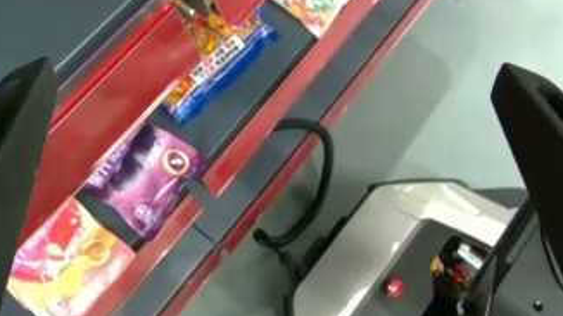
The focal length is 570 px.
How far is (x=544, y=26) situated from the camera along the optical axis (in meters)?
1.345

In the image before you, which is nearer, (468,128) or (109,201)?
(109,201)

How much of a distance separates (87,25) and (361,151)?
1.007 meters

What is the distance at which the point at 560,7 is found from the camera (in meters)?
1.363

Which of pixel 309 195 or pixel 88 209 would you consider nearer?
pixel 88 209

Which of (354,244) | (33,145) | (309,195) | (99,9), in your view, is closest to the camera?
(33,145)

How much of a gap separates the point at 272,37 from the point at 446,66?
71.8 centimetres

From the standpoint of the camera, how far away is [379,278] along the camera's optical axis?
951 millimetres

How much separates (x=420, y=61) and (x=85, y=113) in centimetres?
113.2

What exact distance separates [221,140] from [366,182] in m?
0.595

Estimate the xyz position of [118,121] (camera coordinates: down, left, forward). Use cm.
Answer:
(-1.6, 7.1, 24.4)

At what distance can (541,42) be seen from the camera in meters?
1.334

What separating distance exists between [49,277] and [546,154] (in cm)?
55.2

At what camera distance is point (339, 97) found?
113.8cm

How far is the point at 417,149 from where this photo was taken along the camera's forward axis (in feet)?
4.021

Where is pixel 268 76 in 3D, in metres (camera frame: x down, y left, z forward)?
(-0.096, 0.016, 0.672)

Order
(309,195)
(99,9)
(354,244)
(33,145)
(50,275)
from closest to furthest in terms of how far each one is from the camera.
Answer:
(33,145), (99,9), (50,275), (354,244), (309,195)

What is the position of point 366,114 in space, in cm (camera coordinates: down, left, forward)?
(-9.2, -17.9, 122.2)

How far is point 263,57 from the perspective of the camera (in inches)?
26.55

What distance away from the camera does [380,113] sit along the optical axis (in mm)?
1229

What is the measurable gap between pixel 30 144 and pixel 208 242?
0.920 m

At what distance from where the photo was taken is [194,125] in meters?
0.639

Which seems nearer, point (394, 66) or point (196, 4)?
point (196, 4)
